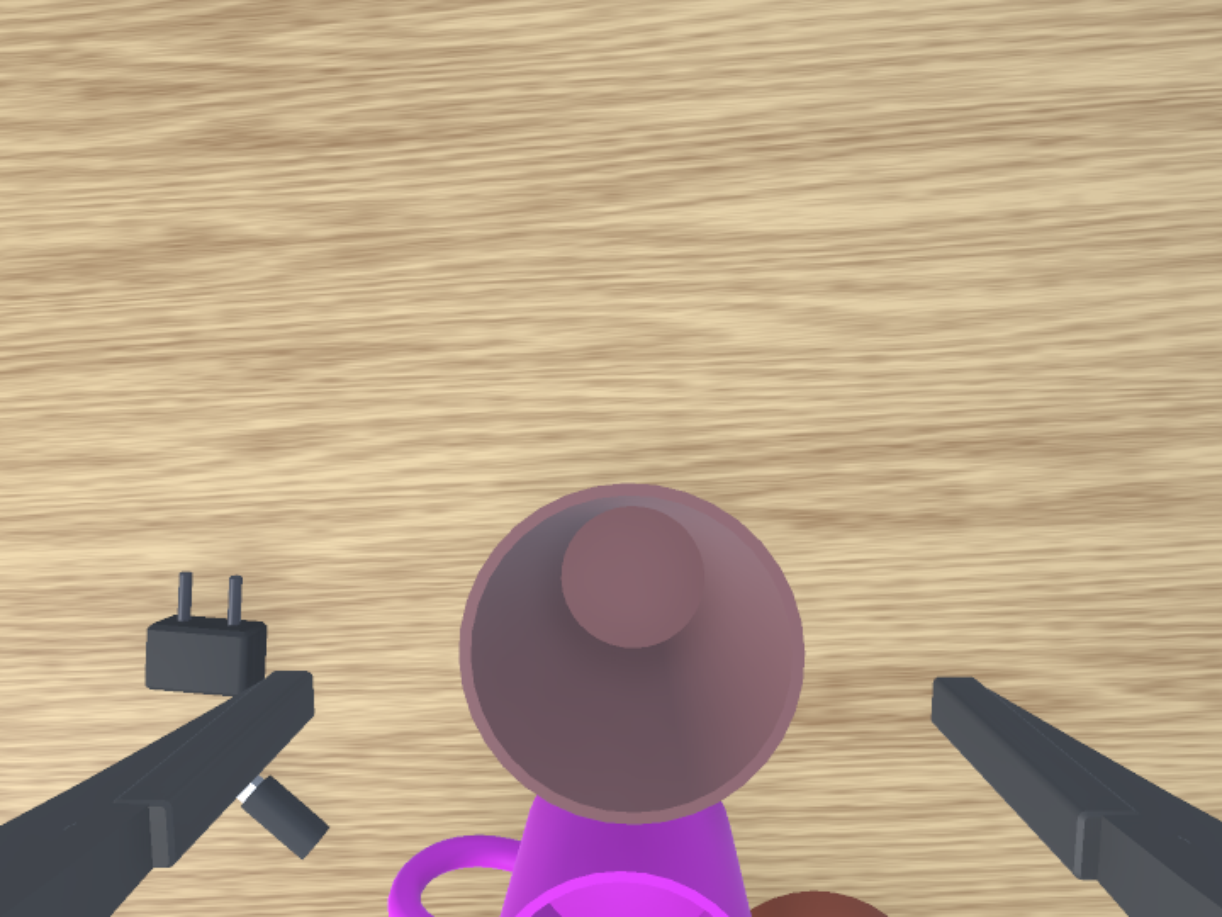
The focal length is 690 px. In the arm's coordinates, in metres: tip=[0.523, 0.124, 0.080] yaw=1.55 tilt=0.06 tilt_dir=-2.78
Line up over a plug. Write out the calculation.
Plug: at (206, 647)
Where the gripper would land: (629, 553)
Gap right in the picture ≈ -0.152 m
Gap up in the picture ≈ -0.034 m
Picture right, in the arm's axes = (cos(yaw), sin(yaw)) = (cos(1.55), sin(1.55)) = (0.021, 1.000)
Picture up, in the arm's axes = (-sin(yaw), cos(yaw)) = (-1.000, 0.021)
Move = gap right × picture right + gap up × picture up = -0.152 × (0.021, 1.000) + (-0.034) × (-1.000, 0.021) = (0.031, -0.153) m
Target = tip + move = (0.523, 0.124) + (0.031, -0.153) = (0.554, -0.029) m
Length of the move = √(0.031² + (-0.153)²) = 0.156 m
Lined up before moving (within 0.02 m)? 0.156 ≥ 0.02, so no
